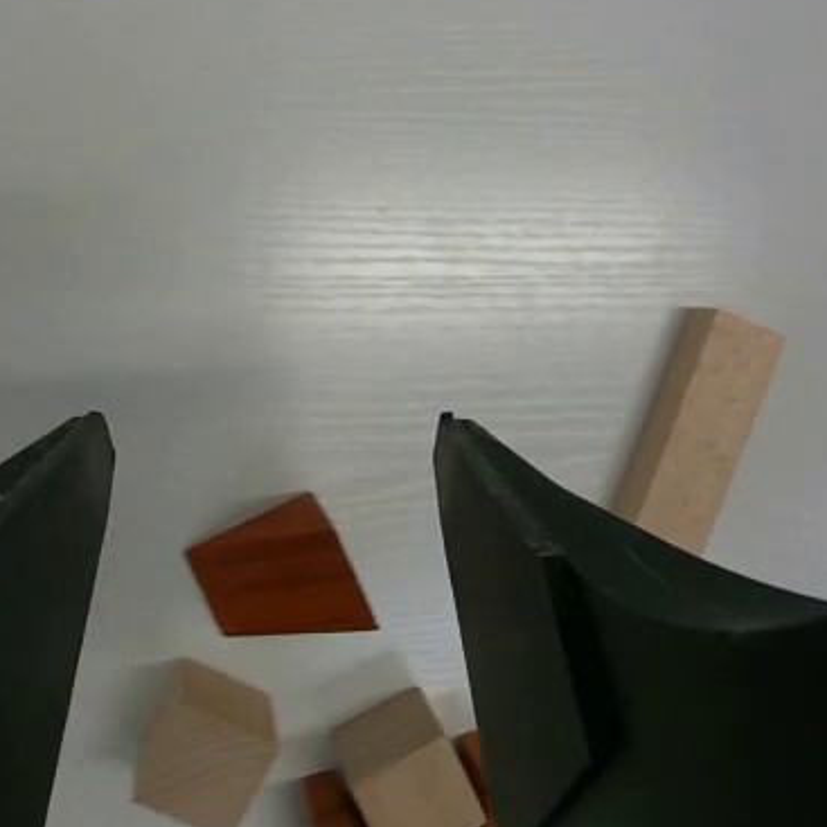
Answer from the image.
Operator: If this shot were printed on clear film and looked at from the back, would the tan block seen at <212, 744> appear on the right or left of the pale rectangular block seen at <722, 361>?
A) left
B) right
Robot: B) right
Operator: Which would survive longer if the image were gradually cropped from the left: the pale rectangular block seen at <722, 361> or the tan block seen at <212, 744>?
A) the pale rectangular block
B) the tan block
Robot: A) the pale rectangular block
